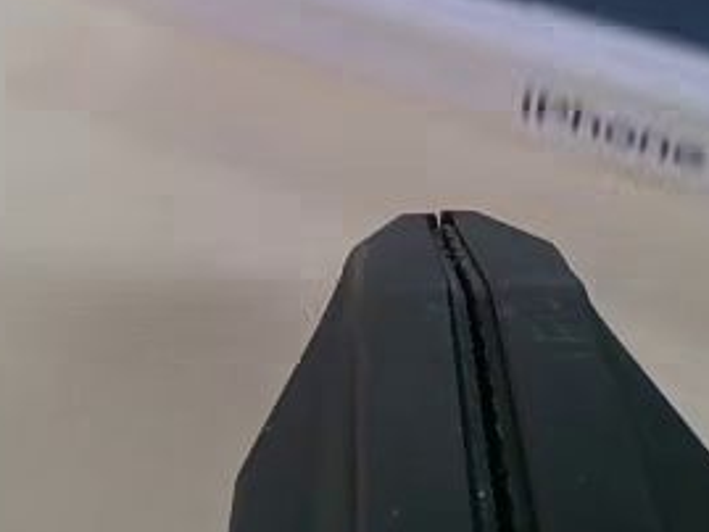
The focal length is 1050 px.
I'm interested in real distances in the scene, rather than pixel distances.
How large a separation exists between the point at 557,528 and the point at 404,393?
0.52 inches

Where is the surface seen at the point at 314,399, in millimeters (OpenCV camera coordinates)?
(-3, 9, 73)

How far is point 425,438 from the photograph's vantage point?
66mm

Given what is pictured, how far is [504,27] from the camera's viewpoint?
13.2cm

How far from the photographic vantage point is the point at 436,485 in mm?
63

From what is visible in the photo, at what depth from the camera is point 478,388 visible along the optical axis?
0.070 m

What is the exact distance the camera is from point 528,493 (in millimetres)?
63

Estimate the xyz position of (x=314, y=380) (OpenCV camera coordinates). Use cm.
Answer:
(-0.3, 0.8, 7.4)

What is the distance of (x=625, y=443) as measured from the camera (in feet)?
0.219

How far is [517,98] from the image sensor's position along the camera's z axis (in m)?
0.138

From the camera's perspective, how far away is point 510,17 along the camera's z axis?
133 mm

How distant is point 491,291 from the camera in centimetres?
7.6

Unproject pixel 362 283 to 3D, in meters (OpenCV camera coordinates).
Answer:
(0.001, 0.001, 0.080)
